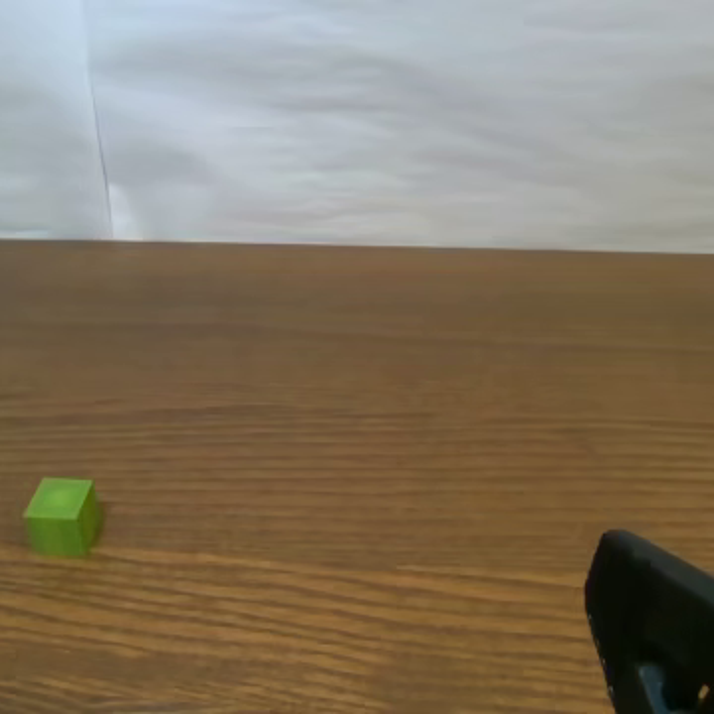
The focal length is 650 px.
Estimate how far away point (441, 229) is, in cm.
60.8
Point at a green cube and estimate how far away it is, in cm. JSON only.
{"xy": [64, 514], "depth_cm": 30.5}
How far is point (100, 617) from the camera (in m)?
0.288
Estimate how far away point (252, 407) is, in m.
0.414
